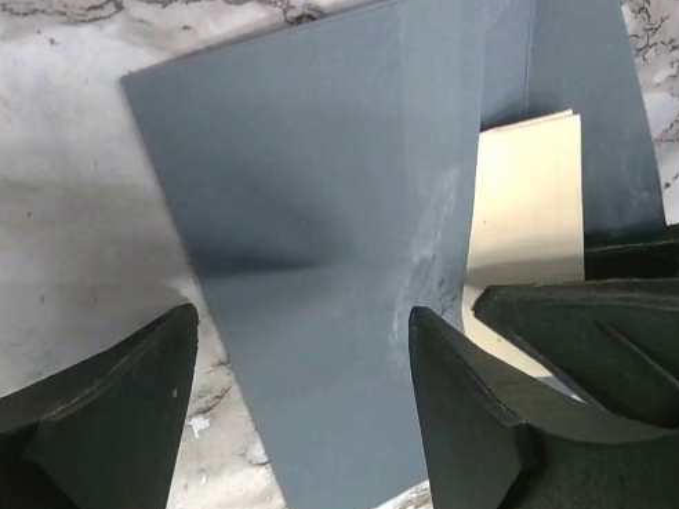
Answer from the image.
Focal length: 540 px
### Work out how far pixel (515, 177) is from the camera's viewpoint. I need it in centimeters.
around 17.2 centimeters

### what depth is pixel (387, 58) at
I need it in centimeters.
around 14.3 centimeters

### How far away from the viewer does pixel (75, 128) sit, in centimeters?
around 11.2 centimeters

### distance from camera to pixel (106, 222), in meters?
around 0.126 meters

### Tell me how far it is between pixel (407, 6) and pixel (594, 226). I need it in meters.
around 0.110 meters

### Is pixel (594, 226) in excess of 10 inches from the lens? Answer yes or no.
no

